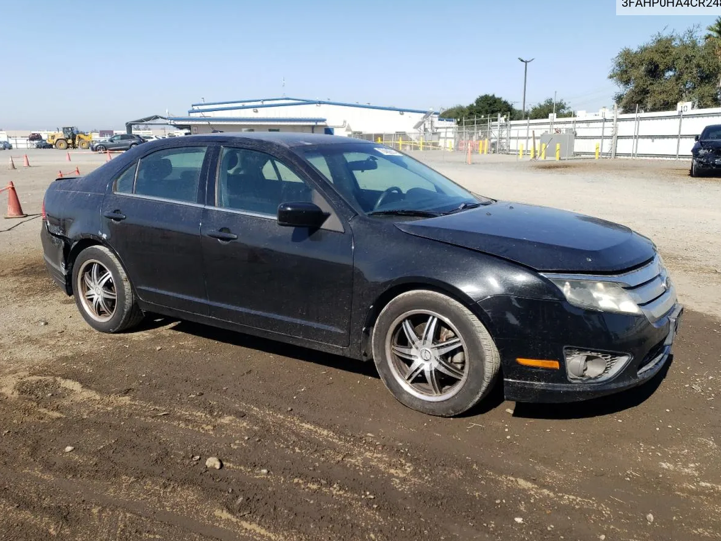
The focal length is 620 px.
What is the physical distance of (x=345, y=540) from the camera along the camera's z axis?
2.61 meters

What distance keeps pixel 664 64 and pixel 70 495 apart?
175 feet

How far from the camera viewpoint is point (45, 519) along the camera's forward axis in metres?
2.78

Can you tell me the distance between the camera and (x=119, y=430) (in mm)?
3603

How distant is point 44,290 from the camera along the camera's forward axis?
6.75 metres

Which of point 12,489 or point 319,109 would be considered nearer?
point 12,489

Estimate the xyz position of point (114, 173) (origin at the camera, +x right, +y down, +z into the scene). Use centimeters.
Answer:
(-203, -80, 516)

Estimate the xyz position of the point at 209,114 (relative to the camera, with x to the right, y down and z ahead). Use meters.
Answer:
(-18.19, -18.82, 75.31)

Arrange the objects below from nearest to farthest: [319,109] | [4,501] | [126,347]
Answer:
[4,501] → [126,347] → [319,109]

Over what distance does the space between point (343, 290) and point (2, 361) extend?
277 cm

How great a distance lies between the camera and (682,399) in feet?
12.8

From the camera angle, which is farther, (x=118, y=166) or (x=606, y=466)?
(x=118, y=166)

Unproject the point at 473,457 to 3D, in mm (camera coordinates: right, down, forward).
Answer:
(593, 987, 3256)

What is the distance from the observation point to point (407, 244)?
3.67 m

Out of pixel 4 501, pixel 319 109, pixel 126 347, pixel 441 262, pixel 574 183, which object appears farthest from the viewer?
pixel 319 109

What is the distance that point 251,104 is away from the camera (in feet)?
257

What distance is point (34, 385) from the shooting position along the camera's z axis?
4.25 meters

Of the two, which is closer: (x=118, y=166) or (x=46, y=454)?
(x=46, y=454)

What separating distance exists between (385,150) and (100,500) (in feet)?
10.7

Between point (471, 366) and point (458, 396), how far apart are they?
208mm

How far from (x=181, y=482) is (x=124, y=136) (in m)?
57.3

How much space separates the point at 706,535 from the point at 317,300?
241 cm

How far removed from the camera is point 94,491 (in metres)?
2.99
